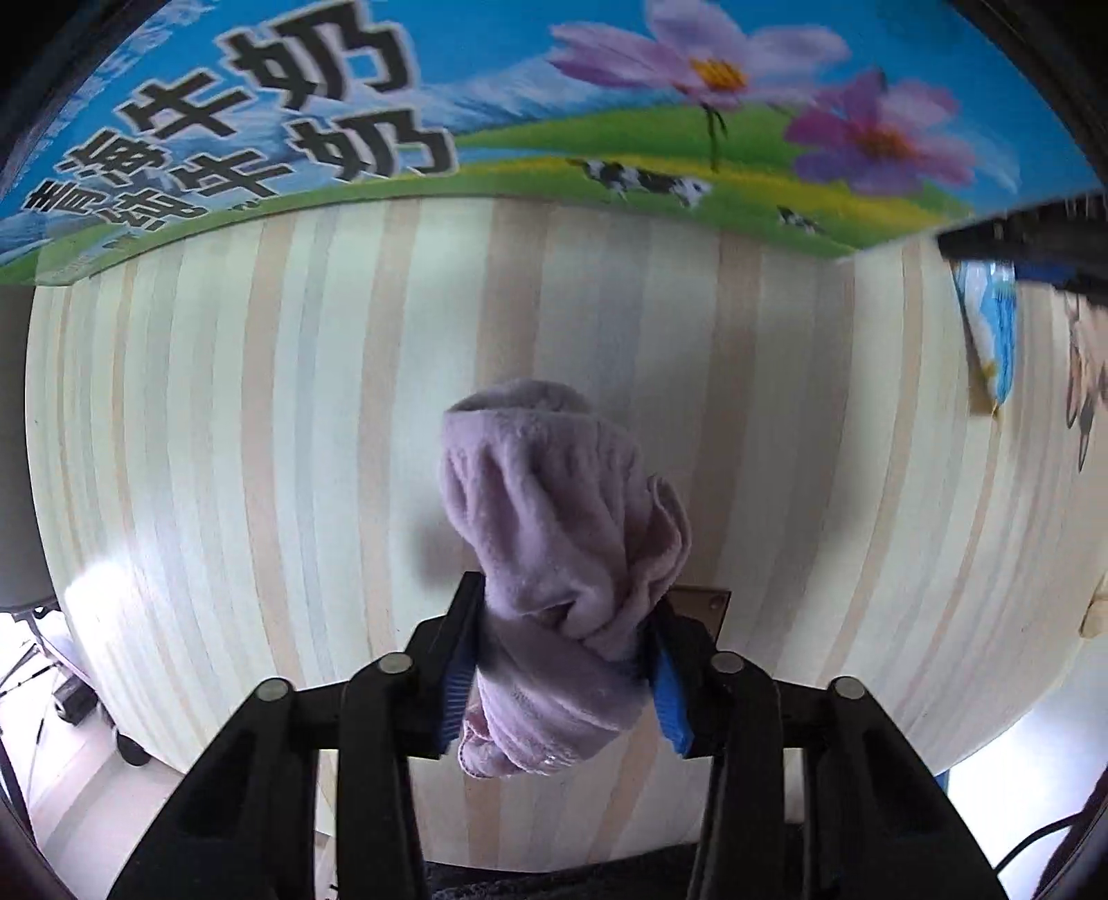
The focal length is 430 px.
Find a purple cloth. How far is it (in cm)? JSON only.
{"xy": [579, 538], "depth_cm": 8.5}
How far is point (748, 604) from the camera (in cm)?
10.6
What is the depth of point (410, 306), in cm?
8.9
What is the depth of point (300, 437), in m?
0.096
